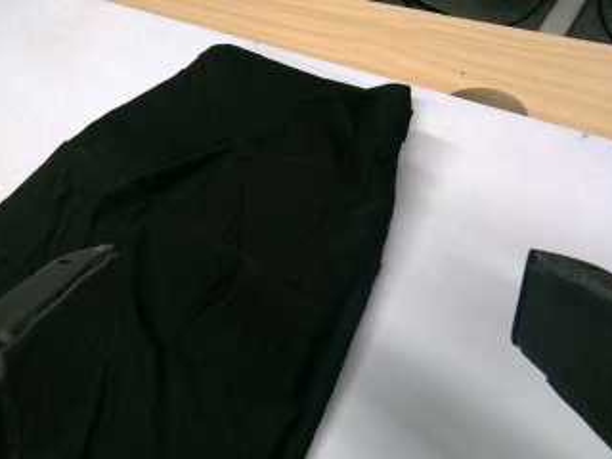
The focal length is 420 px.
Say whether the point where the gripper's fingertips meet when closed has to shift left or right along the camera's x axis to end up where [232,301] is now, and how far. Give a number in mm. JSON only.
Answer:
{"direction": "left", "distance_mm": 30}

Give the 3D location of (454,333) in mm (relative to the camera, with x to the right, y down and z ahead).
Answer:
(55, 39, 158)

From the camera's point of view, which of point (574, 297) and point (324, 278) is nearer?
point (574, 297)

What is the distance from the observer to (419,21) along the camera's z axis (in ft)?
0.988

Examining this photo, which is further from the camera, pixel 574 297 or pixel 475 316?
pixel 475 316

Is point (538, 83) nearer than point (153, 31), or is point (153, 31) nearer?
point (538, 83)

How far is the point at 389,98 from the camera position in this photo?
0.211m

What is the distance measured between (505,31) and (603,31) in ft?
3.989

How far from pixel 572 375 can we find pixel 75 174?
0.695 feet

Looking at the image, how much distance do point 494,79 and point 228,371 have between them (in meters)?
0.229

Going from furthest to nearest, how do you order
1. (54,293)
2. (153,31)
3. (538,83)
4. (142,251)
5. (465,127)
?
1. (153,31)
2. (538,83)
3. (465,127)
4. (142,251)
5. (54,293)

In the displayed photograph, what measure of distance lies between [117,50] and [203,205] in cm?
19.8

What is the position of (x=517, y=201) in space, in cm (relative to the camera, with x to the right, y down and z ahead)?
(9.1, -1.2, 18.6)

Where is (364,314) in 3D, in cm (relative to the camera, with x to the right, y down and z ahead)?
(2.3, 3.4, 16.8)

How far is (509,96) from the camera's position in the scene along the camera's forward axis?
252 mm

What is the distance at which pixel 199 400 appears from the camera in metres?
0.151

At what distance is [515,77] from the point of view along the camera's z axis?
25.9cm

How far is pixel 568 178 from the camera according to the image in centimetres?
18.9

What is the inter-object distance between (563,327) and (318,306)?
93 mm

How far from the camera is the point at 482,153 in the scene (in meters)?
0.203

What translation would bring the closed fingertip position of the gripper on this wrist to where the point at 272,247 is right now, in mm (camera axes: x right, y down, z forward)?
(-14, 1, 59)

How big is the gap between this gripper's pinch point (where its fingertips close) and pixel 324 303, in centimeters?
5.3

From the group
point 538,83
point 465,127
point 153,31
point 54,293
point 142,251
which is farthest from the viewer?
point 153,31

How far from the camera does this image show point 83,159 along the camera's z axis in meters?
0.202

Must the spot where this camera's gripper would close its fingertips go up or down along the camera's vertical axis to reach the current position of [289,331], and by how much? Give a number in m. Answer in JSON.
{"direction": "down", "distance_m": 0.032}

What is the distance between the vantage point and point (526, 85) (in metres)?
0.253

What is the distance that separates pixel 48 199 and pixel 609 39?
145.2 centimetres
